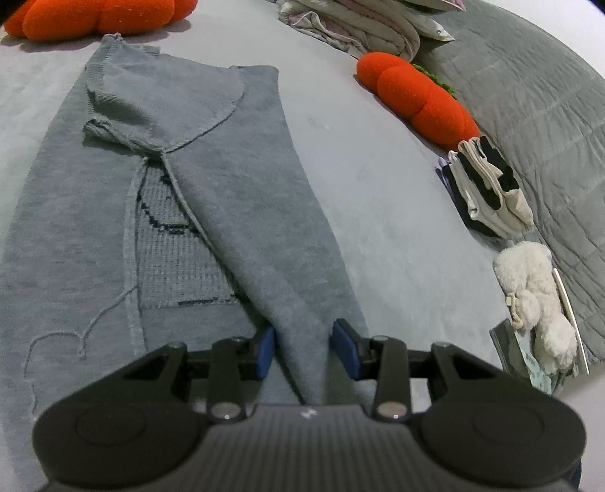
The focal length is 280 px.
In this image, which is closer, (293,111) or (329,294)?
(329,294)

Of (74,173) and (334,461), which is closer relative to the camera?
(334,461)

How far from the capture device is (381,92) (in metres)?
0.556

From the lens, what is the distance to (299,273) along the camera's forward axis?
19.1 cm

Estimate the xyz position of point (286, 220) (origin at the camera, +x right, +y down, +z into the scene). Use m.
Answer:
(-0.017, -0.030, 0.212)

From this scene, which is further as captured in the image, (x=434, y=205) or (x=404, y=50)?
(x=404, y=50)

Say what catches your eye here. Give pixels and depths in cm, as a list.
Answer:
- bed (397, 197): 35.4 cm

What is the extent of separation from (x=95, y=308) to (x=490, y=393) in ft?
0.552

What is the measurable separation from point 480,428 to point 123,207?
19.8 centimetres

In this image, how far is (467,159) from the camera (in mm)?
448

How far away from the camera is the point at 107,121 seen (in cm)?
15.7

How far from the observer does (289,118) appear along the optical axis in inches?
12.55

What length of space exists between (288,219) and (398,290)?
0.407ft

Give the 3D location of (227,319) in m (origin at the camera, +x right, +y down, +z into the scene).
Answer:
(-0.046, 0.033, 0.152)

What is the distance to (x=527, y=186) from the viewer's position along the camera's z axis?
1.948 feet

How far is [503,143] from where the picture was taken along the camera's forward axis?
2.141 feet

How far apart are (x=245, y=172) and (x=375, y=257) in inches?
5.53

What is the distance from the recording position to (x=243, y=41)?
16.43 inches
